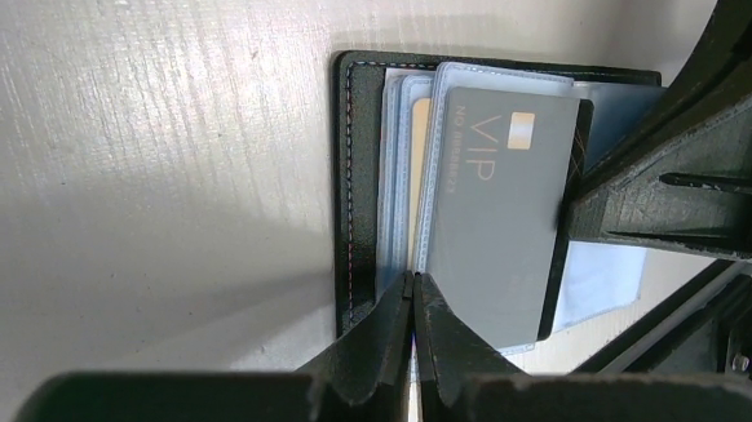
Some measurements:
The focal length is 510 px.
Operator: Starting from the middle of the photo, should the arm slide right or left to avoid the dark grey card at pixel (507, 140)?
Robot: left
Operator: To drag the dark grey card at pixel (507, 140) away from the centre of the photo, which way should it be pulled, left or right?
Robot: right
